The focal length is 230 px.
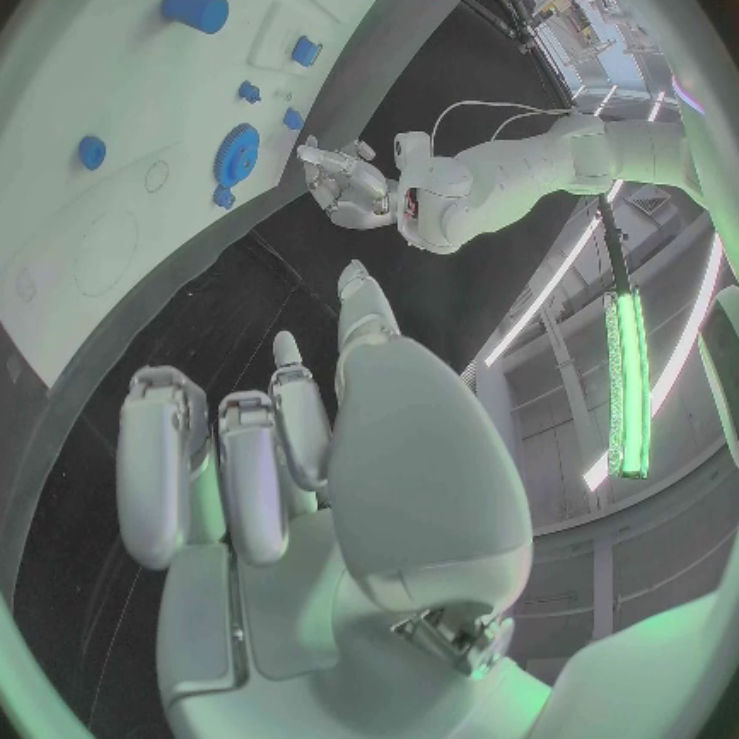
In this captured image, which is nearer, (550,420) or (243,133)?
(243,133)

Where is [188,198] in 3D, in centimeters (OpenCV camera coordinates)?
(-17.9, -13.9, 16.4)

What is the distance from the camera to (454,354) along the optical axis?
1.377 meters

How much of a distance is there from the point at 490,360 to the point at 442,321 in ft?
5.233

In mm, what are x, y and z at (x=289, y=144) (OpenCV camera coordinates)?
(-119, -278, 277)

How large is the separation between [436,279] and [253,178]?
1.010 m

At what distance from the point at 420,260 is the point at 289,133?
901 millimetres

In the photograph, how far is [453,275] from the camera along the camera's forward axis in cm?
111.7

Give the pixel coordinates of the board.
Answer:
(75, 166)

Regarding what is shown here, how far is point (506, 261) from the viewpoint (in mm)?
1094

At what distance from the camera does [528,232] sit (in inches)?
40.07

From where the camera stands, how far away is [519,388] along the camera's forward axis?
2.623 metres

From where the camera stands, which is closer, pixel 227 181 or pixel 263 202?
pixel 227 181

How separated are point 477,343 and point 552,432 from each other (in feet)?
5.855

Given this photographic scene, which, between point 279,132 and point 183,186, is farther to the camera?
point 279,132

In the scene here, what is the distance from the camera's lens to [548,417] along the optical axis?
2.242 metres

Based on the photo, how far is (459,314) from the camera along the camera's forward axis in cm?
123.7

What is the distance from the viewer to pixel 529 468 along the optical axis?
2.212 metres
